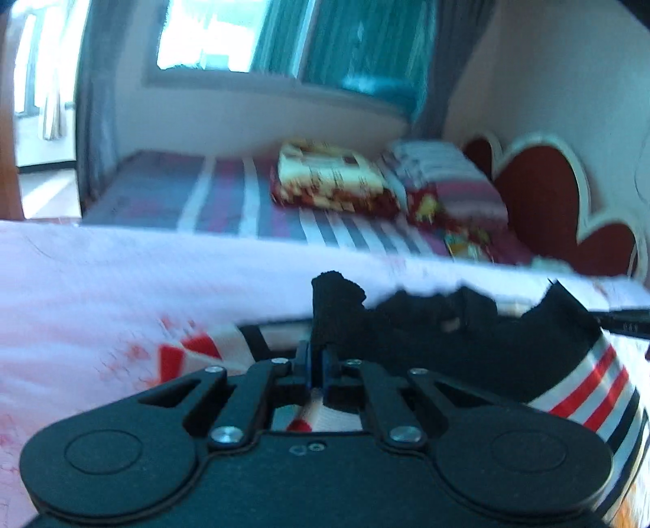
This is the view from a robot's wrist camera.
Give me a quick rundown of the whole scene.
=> It's a bedroom seen past a black gripper, with a black, white and red garment lying on a pale sheet in front. Behind it is a bed with a folded blanket and a pillow, below a curtained window. There's a bright opening at the far left.
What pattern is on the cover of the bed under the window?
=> Wide stripes, grey-blue, white and purplish
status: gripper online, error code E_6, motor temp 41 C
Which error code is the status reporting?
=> E_6
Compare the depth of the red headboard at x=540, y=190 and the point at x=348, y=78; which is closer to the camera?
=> the red headboard at x=540, y=190
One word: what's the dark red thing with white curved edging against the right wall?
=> Headboard
